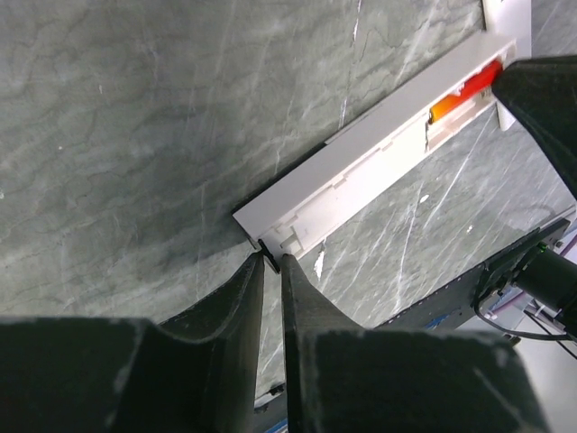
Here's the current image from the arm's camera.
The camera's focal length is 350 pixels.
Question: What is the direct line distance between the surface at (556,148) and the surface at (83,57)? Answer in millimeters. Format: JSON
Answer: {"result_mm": 180}

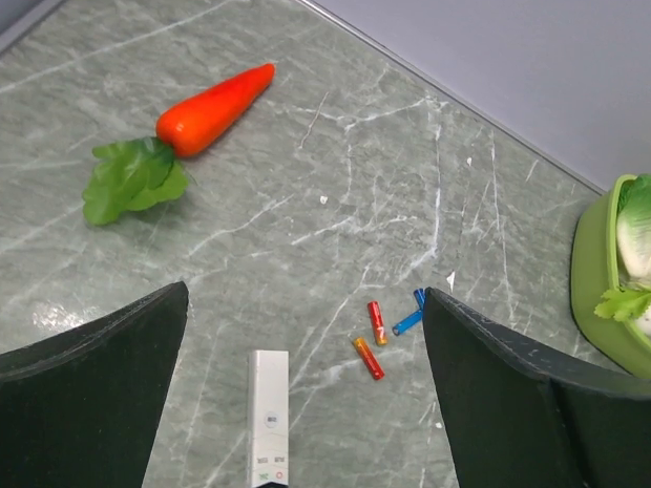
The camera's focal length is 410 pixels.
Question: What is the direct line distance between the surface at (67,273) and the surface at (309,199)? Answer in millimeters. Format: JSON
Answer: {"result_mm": 234}

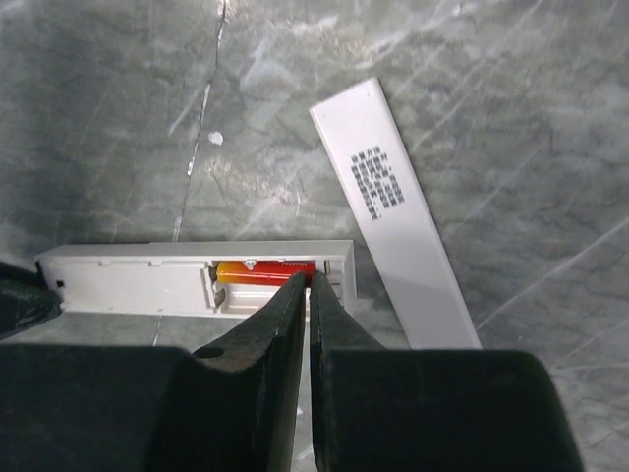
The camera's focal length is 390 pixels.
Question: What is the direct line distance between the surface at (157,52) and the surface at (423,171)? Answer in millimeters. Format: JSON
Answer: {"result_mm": 121}

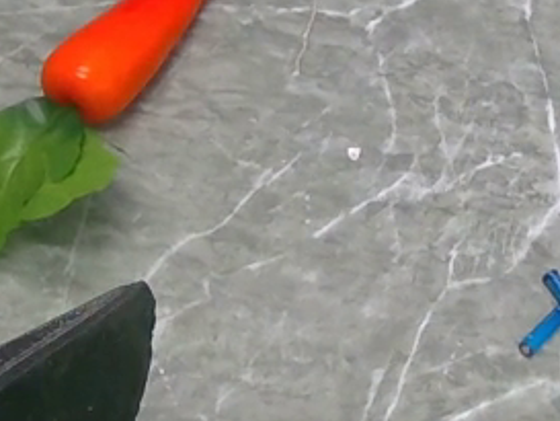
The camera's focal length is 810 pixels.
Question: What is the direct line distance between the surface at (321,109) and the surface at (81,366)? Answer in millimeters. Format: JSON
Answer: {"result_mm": 403}

